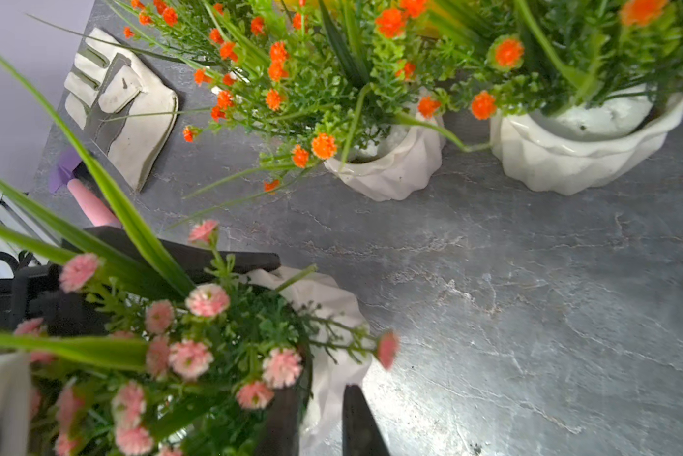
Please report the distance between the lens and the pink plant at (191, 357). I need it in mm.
Roughly 92 mm.
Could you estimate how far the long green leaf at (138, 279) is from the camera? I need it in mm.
It's about 113 mm away.
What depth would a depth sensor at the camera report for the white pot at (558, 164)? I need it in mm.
181 mm.
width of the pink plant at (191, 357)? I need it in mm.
About 12 mm, judging by the image.
